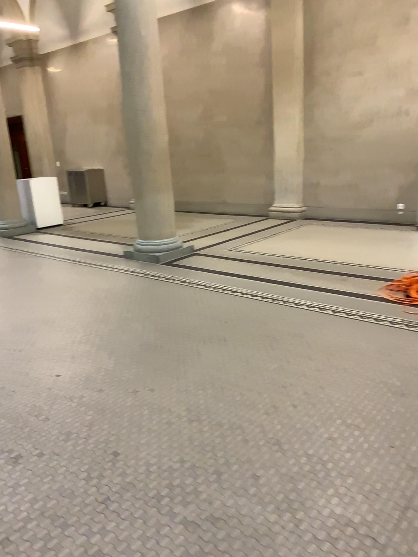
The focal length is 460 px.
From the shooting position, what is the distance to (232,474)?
216cm

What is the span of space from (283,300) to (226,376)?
1575 mm

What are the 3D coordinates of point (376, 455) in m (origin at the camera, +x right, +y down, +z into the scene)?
(0.82, 0.89, 2.25)

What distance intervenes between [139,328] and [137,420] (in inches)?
54.9

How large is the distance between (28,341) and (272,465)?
2437 millimetres

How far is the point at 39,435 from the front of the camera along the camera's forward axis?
8.32ft

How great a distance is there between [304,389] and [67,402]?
1.46 m

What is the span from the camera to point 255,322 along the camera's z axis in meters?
3.99

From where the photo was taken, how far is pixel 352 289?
15.1 feet

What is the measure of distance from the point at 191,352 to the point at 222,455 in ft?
3.98

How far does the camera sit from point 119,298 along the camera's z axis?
479cm

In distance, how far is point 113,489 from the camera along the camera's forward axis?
6.89 feet

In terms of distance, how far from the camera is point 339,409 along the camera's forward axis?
2.64 m

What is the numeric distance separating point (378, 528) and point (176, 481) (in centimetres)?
88

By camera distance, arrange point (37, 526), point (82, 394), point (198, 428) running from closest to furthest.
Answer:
point (37, 526) → point (198, 428) → point (82, 394)

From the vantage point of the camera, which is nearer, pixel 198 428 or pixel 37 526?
pixel 37 526

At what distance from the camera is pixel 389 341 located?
11.4ft

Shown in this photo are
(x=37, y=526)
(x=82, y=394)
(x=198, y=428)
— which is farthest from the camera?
(x=82, y=394)

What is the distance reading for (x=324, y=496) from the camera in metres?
2.00

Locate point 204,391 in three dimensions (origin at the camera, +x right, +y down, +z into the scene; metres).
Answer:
(-0.02, 0.75, 2.90)

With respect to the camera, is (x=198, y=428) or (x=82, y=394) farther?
(x=82, y=394)

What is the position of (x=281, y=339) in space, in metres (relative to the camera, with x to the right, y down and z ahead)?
(0.57, 0.52, 3.61)
